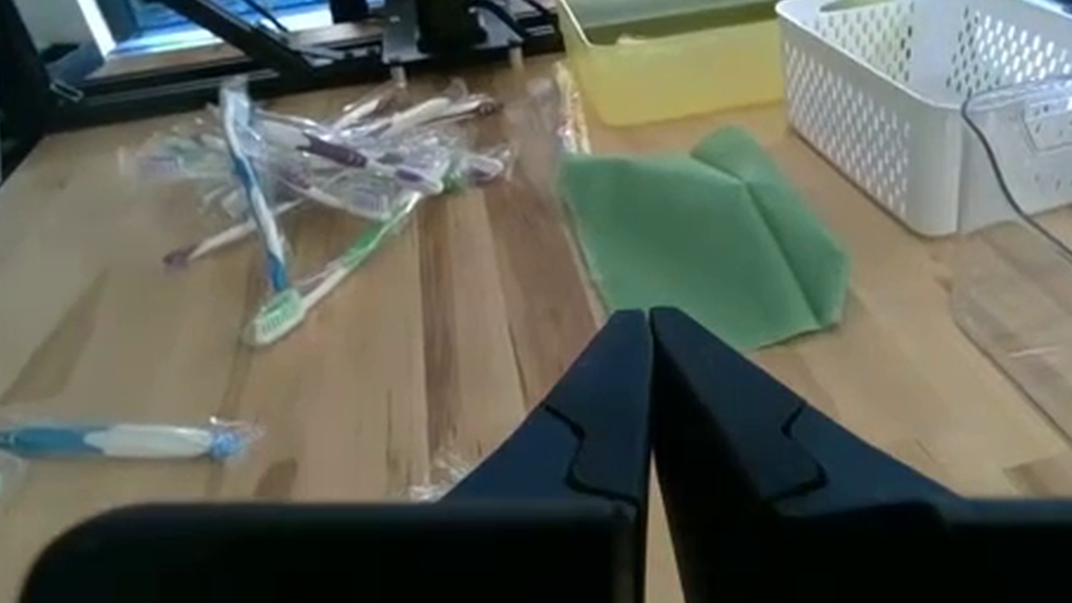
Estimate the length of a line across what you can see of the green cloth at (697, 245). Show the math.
Real size ≈ 12.6 cm
Endpoints: (590, 265), (821, 223)
Apparent size = sqrt((821 - 590)^2 + (265 - 223)^2) = 235 px
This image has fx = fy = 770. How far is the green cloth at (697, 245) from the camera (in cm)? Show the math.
Distance from the camera = focal length * real size / apparent size = 770 * 12.6 / 235 = 41.3 cm
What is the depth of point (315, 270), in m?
0.441
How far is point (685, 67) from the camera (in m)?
0.553
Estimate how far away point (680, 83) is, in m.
0.559
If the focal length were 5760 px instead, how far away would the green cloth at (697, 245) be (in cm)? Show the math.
Distance from the camera = focal length * real size / apparent size = 5760 * 12.6 / 235 = 308.8 cm
